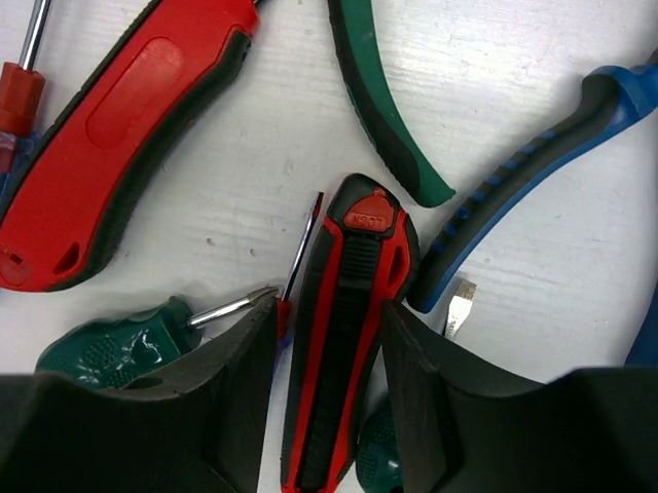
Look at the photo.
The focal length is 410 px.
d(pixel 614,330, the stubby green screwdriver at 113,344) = 0.201m
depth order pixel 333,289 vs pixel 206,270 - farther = Pixel 206,270
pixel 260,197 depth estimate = 0.158m
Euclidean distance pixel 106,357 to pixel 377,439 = 0.111m
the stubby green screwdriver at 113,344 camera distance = 0.151m
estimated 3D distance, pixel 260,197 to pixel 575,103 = 0.121m
